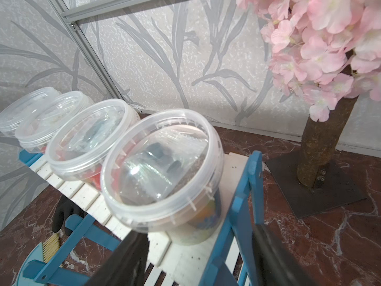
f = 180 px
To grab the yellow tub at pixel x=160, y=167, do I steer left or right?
left
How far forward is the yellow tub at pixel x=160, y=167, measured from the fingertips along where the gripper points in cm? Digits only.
2.0
